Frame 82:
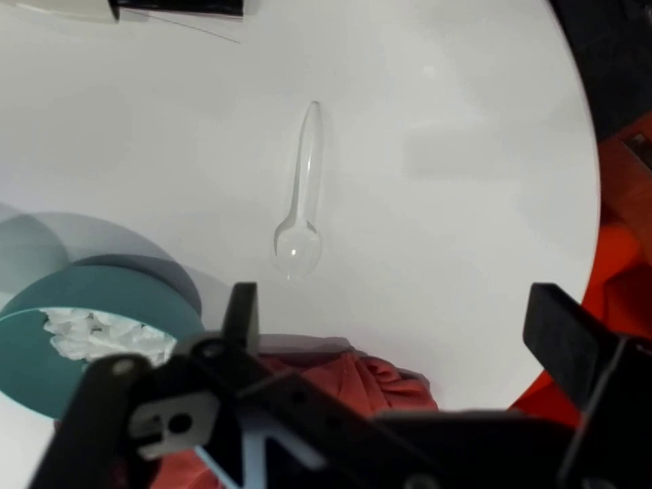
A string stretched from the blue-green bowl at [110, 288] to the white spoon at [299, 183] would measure sixteen centimetres.
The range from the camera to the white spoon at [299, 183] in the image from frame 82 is thirty-three centimetres.
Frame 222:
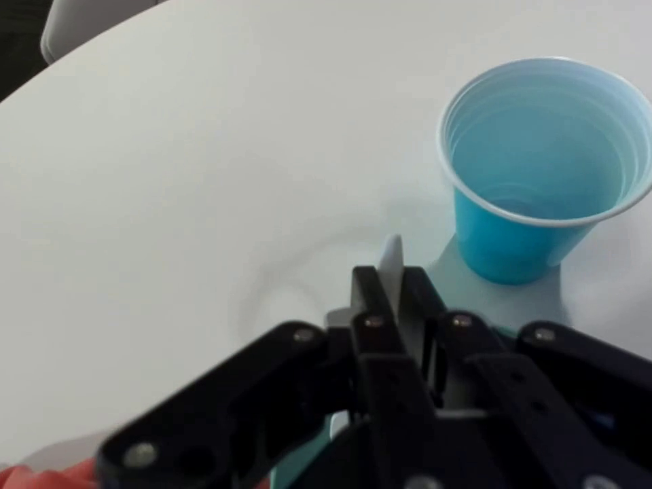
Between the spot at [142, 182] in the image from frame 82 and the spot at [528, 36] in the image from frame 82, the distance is twenty-five centimetres.
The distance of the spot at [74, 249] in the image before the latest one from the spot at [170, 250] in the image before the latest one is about seven centimetres.
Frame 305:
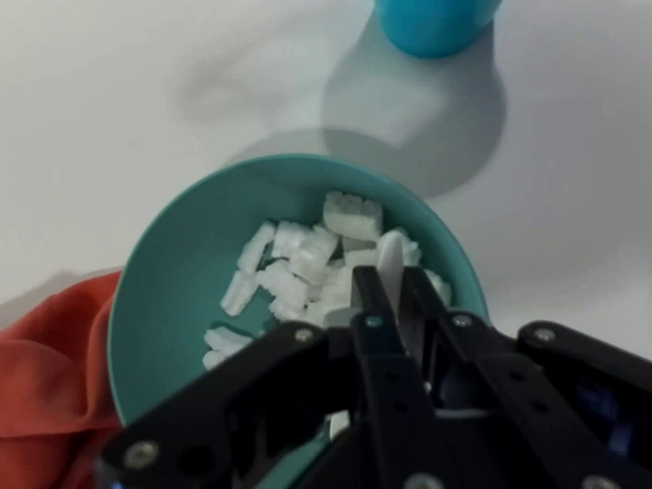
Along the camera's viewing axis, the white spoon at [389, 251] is seventeen centimetres out.
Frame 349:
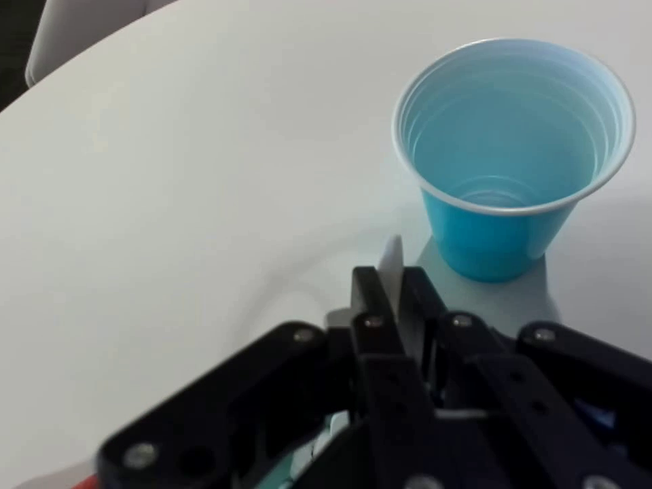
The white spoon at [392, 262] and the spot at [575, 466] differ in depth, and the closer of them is the spot at [575, 466].
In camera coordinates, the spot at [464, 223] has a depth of twenty-three centimetres.
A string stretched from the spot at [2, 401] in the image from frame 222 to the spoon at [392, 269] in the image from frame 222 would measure thirty-four centimetres.
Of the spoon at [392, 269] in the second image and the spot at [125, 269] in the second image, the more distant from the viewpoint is the spot at [125, 269] in the second image.
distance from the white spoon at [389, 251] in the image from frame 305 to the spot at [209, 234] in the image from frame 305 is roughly eleven centimetres
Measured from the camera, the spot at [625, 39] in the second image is forty centimetres away.
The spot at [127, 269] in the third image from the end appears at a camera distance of thirty-nine centimetres.
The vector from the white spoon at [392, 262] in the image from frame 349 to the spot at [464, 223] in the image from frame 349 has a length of seven centimetres.
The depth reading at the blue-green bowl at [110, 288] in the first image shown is thirty-five centimetres.
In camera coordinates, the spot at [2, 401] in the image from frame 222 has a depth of thirty-five centimetres.
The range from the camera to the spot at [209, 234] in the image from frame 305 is twenty-five centimetres.
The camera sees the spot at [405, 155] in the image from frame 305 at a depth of twenty-nine centimetres.
